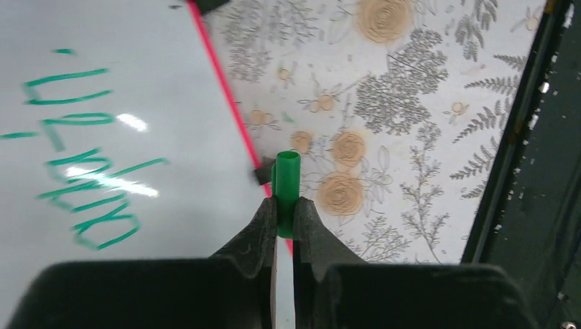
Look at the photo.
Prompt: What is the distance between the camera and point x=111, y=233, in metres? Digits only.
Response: 0.187

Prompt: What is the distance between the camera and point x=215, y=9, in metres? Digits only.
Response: 0.251

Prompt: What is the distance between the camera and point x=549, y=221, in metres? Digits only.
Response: 0.243

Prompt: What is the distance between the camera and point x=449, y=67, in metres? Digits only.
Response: 0.232

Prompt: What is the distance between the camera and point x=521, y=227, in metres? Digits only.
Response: 0.248

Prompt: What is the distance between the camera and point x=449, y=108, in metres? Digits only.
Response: 0.238

